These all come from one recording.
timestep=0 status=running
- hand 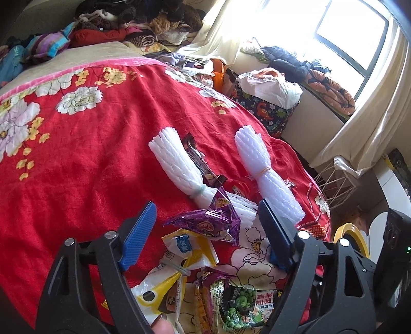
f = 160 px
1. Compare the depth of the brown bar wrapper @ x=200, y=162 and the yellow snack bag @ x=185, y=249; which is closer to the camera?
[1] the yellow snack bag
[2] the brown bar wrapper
[1] the yellow snack bag
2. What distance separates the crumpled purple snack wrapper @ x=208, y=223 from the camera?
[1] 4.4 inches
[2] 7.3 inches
[1] 4.4 inches
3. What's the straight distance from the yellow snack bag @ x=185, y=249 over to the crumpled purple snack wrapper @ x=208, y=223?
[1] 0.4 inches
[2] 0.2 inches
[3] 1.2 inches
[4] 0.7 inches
[3] 1.2 inches
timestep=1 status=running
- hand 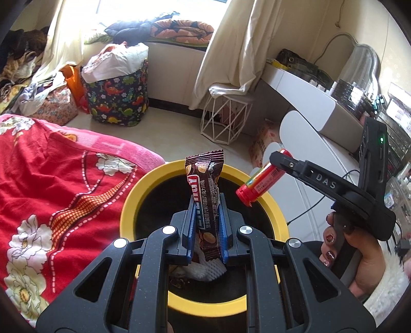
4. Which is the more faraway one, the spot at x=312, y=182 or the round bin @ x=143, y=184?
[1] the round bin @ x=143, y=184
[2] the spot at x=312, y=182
[1] the round bin @ x=143, y=184
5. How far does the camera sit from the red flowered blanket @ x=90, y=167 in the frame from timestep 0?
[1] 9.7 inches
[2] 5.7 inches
[2] 5.7 inches
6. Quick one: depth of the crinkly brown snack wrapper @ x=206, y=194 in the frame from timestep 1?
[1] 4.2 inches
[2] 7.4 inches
[1] 4.2 inches
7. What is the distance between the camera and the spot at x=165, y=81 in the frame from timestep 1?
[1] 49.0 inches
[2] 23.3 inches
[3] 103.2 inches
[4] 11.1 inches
[1] 49.0 inches
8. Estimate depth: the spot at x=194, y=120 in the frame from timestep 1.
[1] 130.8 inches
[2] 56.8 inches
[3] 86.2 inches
[2] 56.8 inches
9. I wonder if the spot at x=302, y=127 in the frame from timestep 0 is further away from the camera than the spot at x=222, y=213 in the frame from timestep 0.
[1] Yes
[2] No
[1] Yes
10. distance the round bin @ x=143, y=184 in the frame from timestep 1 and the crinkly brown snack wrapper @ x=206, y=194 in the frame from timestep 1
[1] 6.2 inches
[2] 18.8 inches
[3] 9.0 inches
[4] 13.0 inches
[1] 6.2 inches
